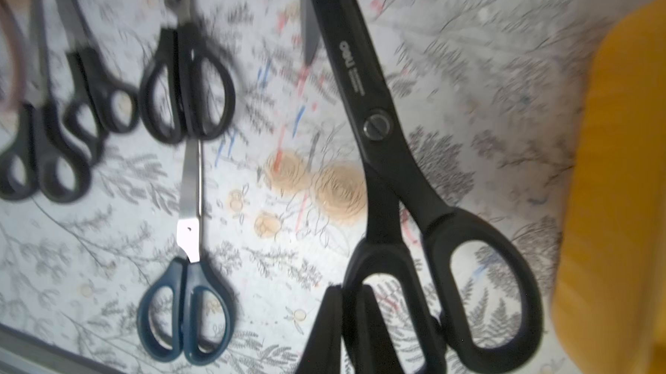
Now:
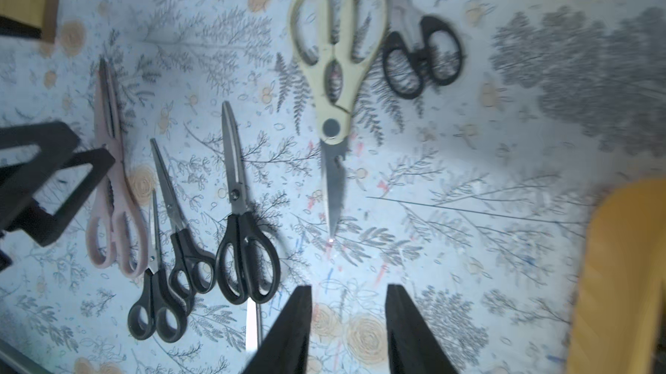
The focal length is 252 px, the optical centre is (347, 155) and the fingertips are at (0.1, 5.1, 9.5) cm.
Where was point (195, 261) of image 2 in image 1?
[107, 90]
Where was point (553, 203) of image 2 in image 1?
[557, 37]
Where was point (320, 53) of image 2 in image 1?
out of view
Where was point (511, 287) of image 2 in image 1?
[504, 128]
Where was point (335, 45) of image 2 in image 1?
out of view
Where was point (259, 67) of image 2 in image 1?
out of view
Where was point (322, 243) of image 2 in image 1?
[294, 74]
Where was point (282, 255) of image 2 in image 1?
[238, 88]
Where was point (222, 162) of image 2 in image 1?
out of view
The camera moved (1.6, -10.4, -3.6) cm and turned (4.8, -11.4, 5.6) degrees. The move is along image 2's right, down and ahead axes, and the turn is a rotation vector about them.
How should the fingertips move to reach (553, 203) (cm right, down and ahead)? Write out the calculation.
In image 1: (557, 37)
Lens distortion: small
With the camera's turn undone = (557, 37) rotated by (-4.8, 11.4, -5.6) degrees = (632, 15)
Disparity in y = 15 - 203 = -188 px
Pixels from centre = 15 - 155 = -140 px
Depth = (focal length * move down - pixels from centre * move ahead) / disparity = (252 * (-10.4) - (-140) * (-3.6)) / (-188) = (-2620.8 - 504) / (-188) = -3124.8 / (-188) = 16.6 cm
Right of the camera ≈ 13.6 cm
Down from the camera ≈ 3.0 cm
Offset = (right, down, depth) - fingertips = (13.6, 3.0, 16.6) - (0.1, 5.1, 9.5) = (13.5, -2.1, 7.1) cm
Between the fingers? no
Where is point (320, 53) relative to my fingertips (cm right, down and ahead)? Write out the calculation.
In image 1: out of view, so can't triangulate
Depth ≈ 20.4 cm
Right of the camera ≈ -2.2 cm
Down from the camera ≈ -7.7 cm
Offset = (right, down, depth) - fingertips = (-2.2, -7.7, 20.4) - (0.1, 5.1, 9.5) = (-2.3, -12.8, 10.9) cm
Between the fingers? no
